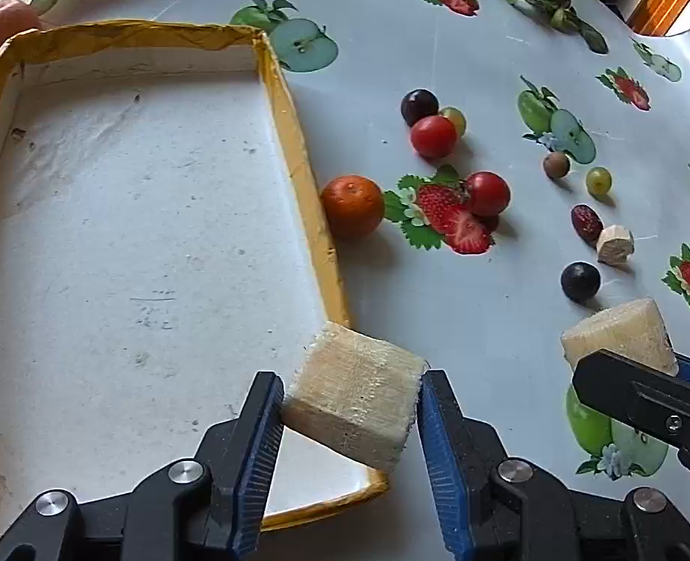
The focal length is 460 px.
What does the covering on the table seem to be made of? Smooth, shiny plastic or vinyl
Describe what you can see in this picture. A black gripper with blue pads holds a pale, fibrous chunk by the edge of a yellow-rimmed white tray, with small round fruit-like items and other pale pieces scattered on a fruit-patterned table covering.
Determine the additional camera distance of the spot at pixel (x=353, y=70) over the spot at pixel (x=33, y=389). 161 mm.
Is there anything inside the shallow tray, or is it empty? The tray looks empty, with only some marks and specks on its surface.
